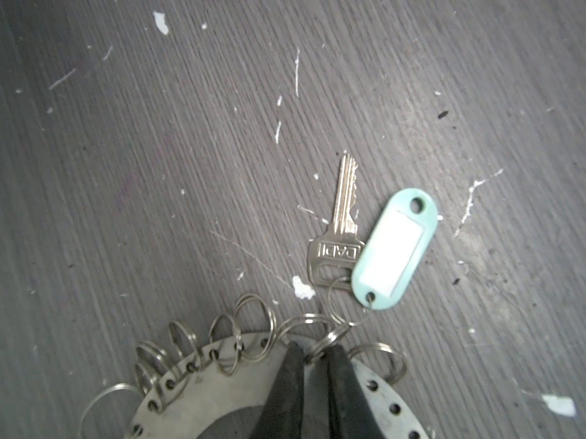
Should a person facing the camera turn right to look at the pale green translucent oval tag near [399, 239]?
No.

Is the pale green translucent oval tag near [399, 239] closer to the left or right edge of the photo?
Right.

